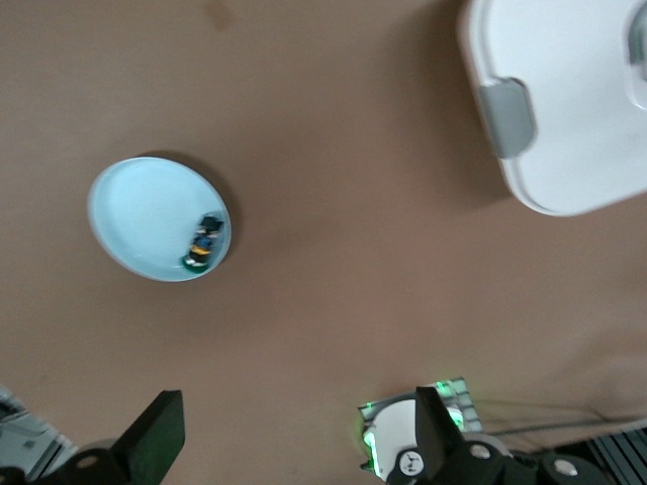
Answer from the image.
(1) For this image, determine the depth of point (308,452).
Solution: About 78.5 centimetres.
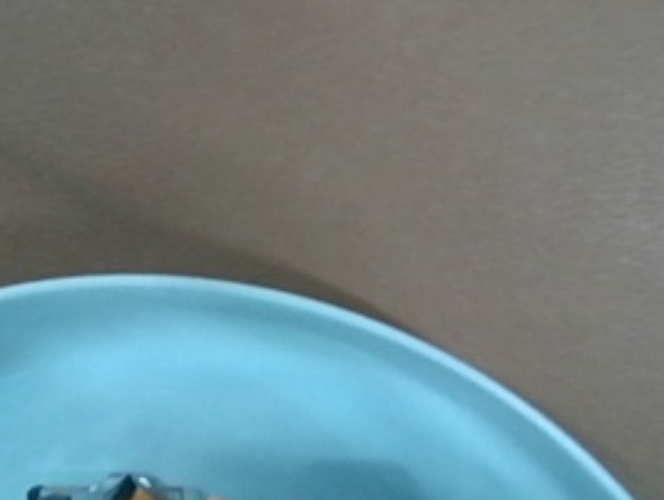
(2) For this image, determine the depth of point (157,449).
Solution: About 15.4 centimetres.
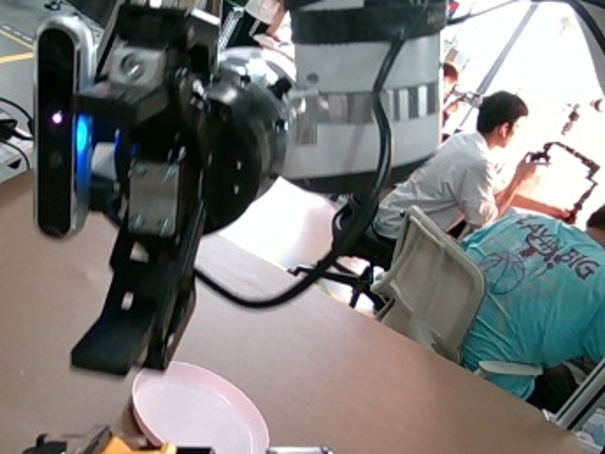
(3) For this image, determine the depth of point (493,286).
Solution: About 181.3 centimetres.
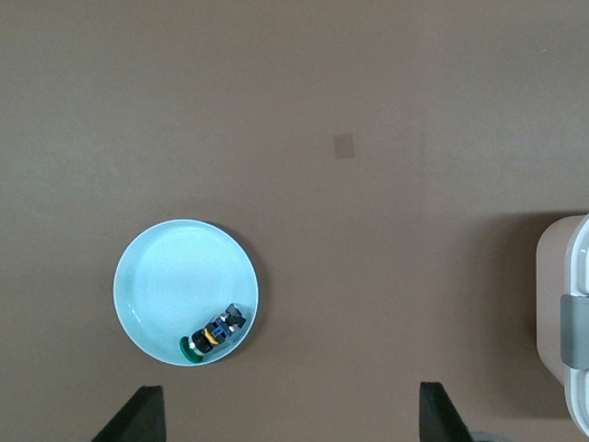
(4) For this image, determine the depth of point (487,419).
Solution: About 51.7 centimetres.
